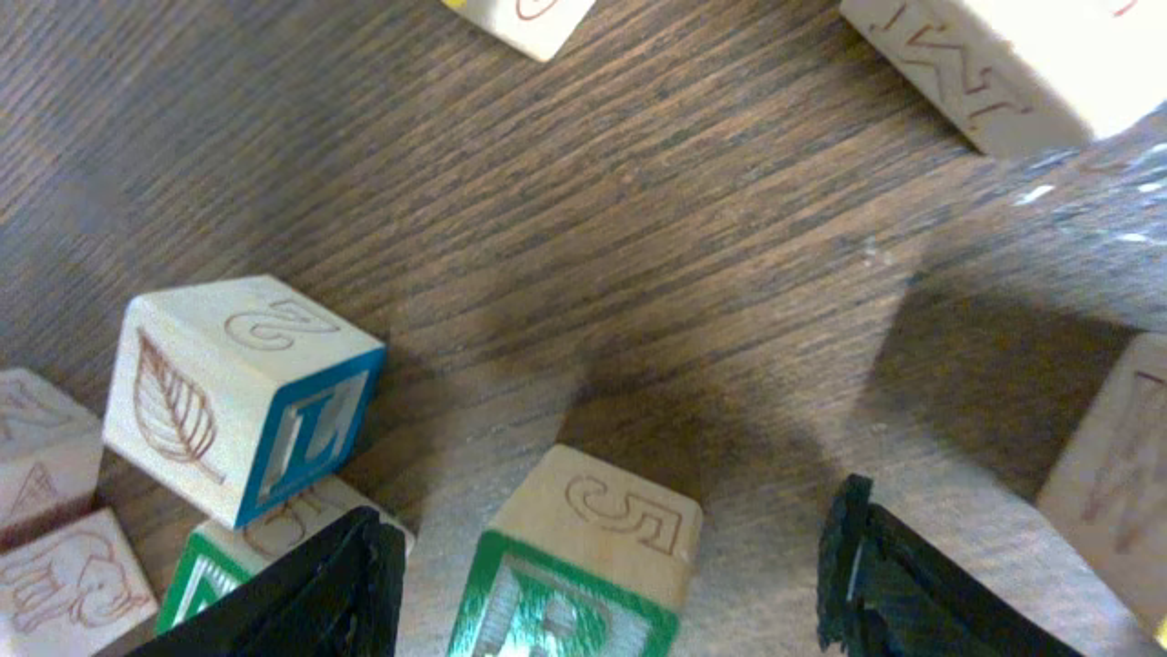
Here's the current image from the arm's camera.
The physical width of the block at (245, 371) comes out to 45 mm.
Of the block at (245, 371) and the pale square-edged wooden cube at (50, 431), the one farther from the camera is the pale square-edged wooden cube.
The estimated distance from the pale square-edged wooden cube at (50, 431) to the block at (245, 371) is 90 mm.
